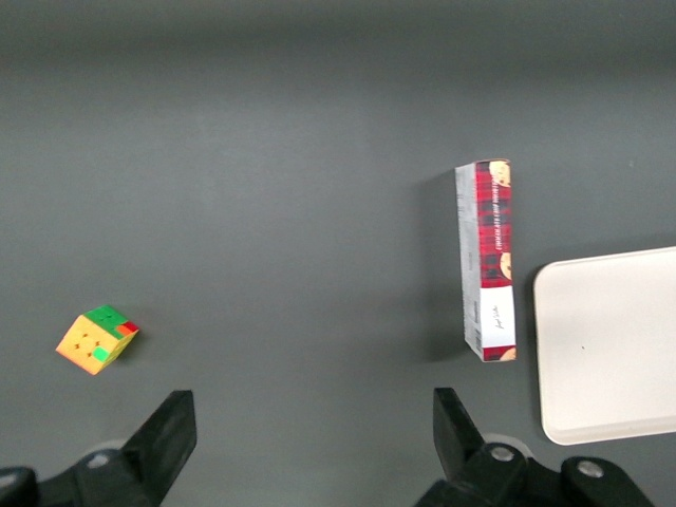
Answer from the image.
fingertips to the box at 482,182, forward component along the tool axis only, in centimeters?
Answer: ~30.9cm
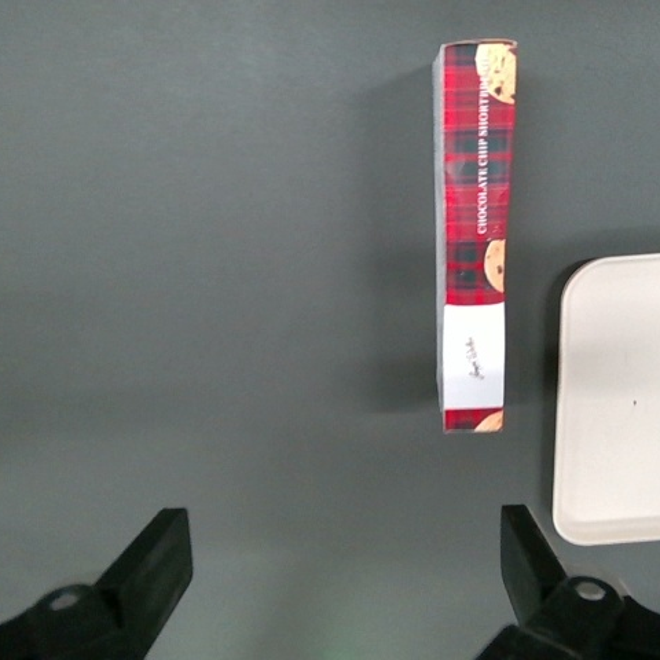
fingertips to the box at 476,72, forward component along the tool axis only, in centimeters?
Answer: ~14.5cm
